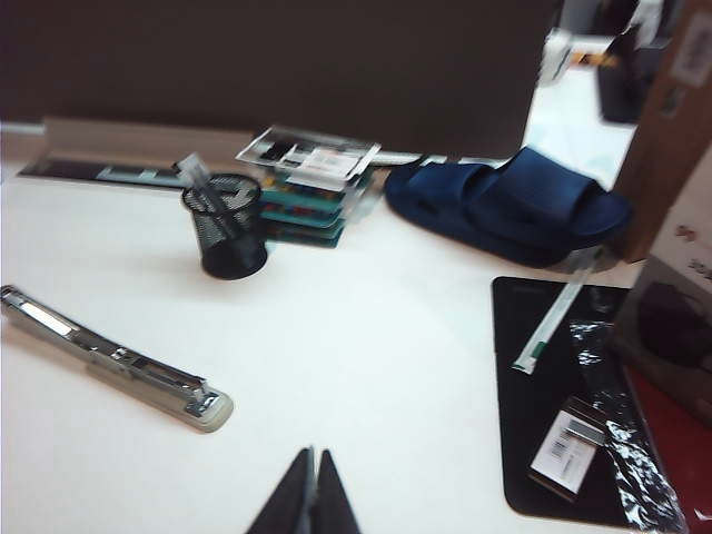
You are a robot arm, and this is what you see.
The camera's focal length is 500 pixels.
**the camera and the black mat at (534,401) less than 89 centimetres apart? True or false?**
True.

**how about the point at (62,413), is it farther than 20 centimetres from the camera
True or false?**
True.

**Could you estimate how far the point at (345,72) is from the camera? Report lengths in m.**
I'd estimate 0.742 metres.

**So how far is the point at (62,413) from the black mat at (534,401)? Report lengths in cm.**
44.0 centimetres or so.

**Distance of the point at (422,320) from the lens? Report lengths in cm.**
Depth: 56.1 centimetres.

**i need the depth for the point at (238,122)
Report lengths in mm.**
Its depth is about 824 millimetres.

